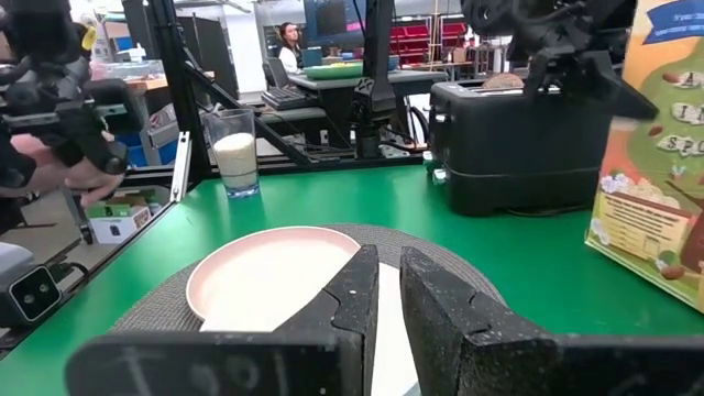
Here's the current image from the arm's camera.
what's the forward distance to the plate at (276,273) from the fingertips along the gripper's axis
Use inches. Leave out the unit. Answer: 10.5
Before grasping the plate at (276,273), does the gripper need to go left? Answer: yes
